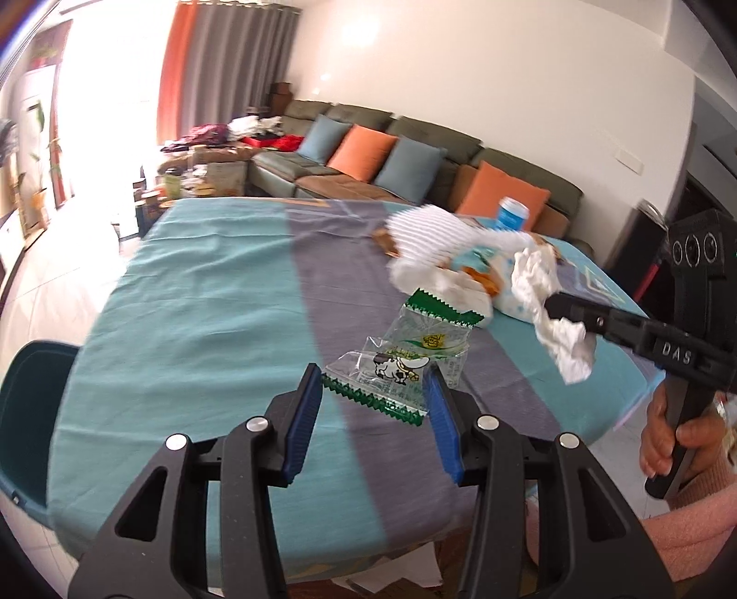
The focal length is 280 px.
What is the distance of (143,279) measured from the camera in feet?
0.651

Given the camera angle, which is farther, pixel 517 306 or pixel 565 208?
pixel 565 208

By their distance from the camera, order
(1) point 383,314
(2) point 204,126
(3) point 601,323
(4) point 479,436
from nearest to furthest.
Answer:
(4) point 479,436 < (3) point 601,323 < (1) point 383,314 < (2) point 204,126

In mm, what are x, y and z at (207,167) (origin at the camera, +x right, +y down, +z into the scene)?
(-644, -509, 887)

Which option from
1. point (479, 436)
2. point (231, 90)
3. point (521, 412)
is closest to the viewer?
point (479, 436)

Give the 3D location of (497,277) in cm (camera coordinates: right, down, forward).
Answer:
(13.1, -2.1, 27.6)

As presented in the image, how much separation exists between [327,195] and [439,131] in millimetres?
897

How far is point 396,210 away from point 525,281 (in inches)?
13.34

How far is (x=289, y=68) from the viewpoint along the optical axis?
8.873ft

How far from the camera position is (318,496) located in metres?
0.116

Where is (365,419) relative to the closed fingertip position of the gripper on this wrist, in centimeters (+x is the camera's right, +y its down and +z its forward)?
(-0.4, 3.9, 2.9)

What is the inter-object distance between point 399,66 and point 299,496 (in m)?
2.643

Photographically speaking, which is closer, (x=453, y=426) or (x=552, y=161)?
(x=453, y=426)

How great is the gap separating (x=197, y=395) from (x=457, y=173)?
1730 millimetres

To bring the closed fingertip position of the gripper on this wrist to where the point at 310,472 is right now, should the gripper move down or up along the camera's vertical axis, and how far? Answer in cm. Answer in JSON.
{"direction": "down", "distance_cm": 5.7}

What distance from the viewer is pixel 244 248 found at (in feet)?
0.887

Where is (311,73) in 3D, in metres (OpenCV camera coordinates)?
(-0.711, -2.621, 2.508)

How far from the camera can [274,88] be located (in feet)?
8.777

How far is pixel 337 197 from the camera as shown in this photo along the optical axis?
1458mm

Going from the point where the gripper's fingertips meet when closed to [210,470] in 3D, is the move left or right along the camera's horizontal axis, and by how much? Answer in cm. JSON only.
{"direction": "left", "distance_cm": 4.2}

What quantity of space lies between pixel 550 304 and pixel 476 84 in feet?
6.738

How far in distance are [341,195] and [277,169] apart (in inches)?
27.85

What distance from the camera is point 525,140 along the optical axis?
54.87 inches

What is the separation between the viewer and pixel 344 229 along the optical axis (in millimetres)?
359

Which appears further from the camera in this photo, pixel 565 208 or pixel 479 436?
pixel 565 208

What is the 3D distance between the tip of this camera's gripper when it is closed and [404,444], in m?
0.059

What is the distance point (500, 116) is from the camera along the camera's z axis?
1.441m
